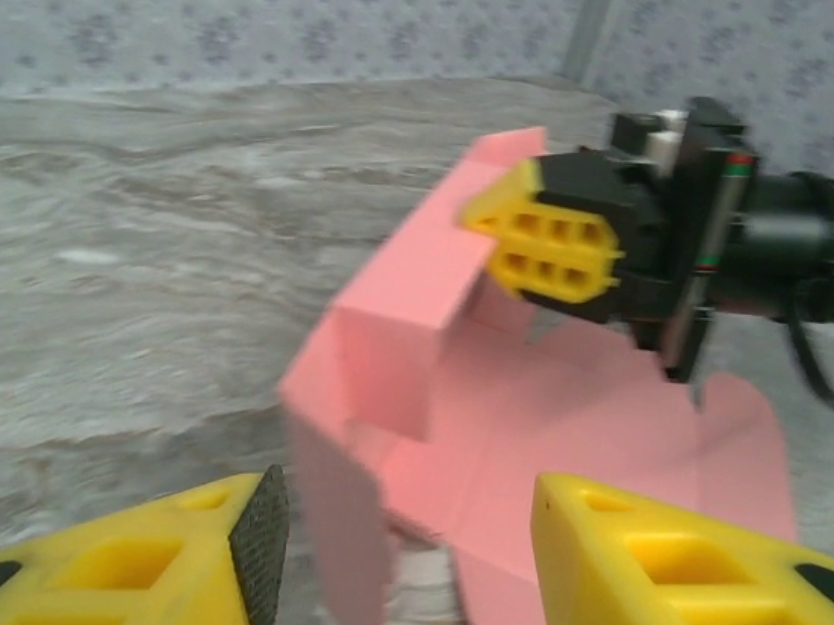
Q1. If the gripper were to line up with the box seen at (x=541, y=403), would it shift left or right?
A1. right

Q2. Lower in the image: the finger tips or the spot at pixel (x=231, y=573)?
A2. The spot at pixel (x=231, y=573) is lower in the image.

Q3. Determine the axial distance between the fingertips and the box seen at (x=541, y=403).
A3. 18.8 cm along the approach axis.

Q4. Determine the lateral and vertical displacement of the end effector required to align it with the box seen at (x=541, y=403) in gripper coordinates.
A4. Move 7.3 cm right and 12.1 cm down.

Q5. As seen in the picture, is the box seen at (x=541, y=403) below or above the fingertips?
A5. The box seen at (x=541, y=403) appears above the fingertips in the picture.

